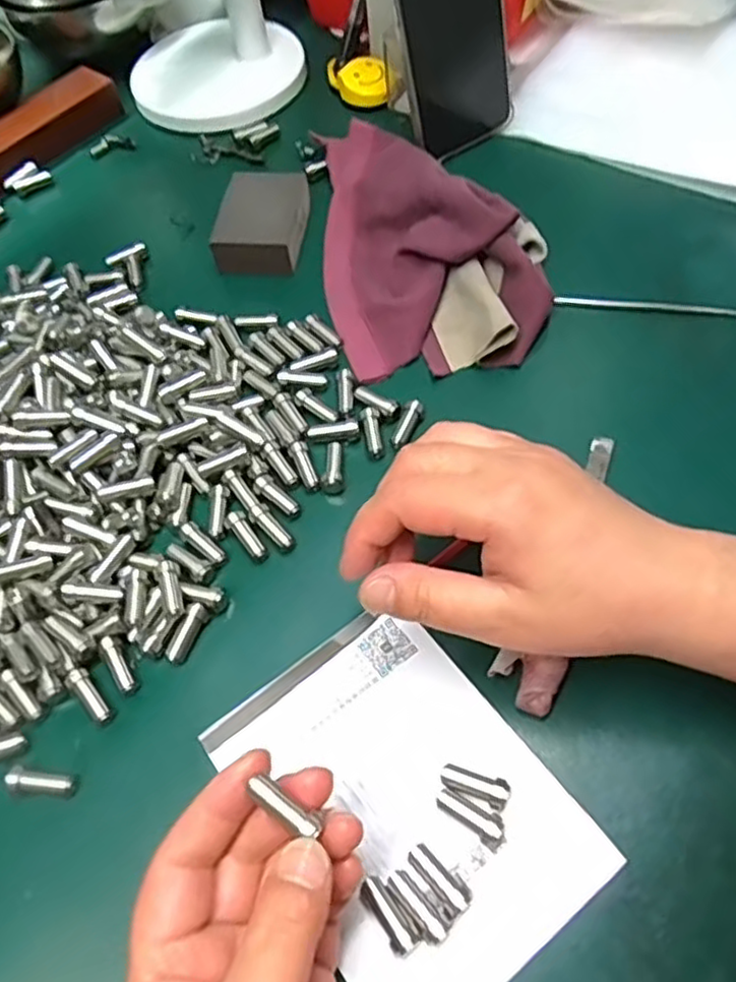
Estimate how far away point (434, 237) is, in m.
0.407
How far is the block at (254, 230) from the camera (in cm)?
45.0
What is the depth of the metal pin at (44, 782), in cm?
29.4
